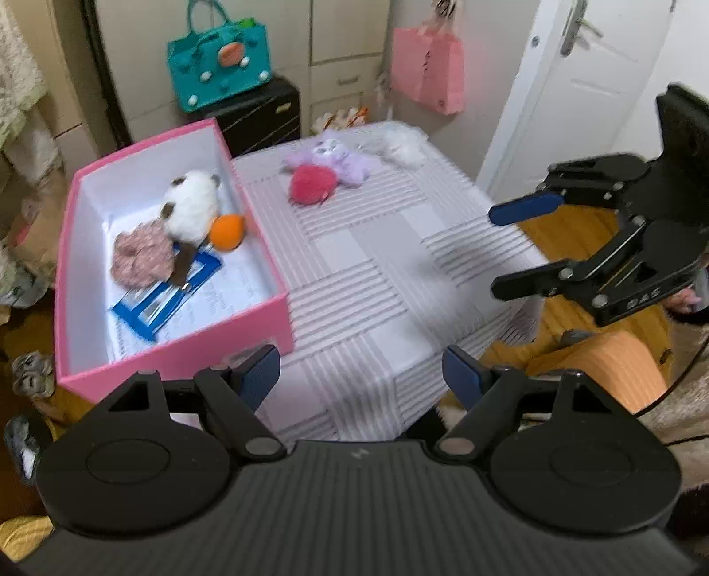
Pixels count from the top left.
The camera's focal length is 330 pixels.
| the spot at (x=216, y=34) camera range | 26.6 in |
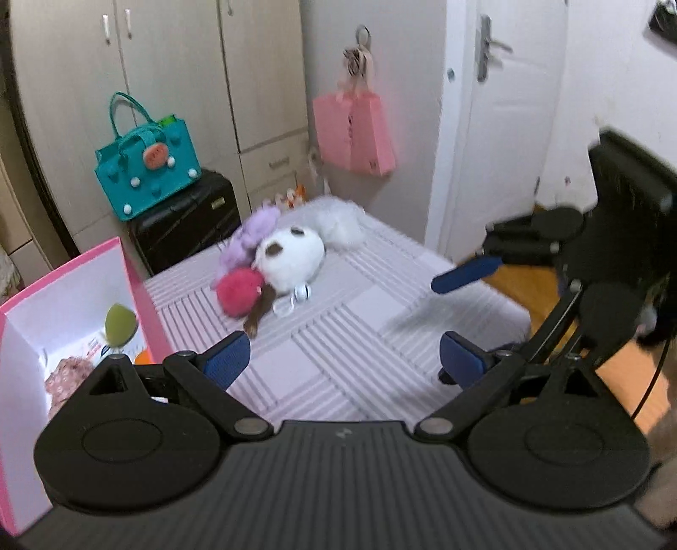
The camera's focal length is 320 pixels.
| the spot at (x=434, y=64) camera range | 28.2 in |
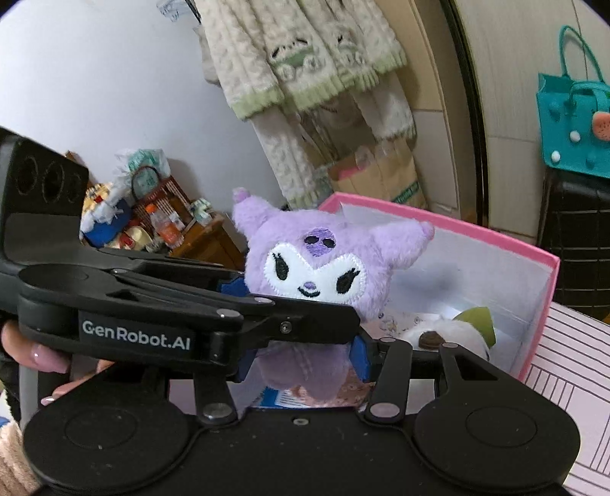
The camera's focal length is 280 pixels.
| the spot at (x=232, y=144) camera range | 48.1 in |
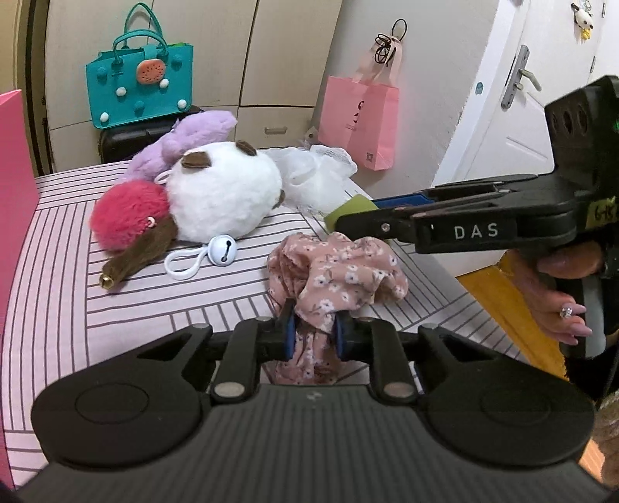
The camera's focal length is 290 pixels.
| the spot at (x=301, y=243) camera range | 6.0 in |
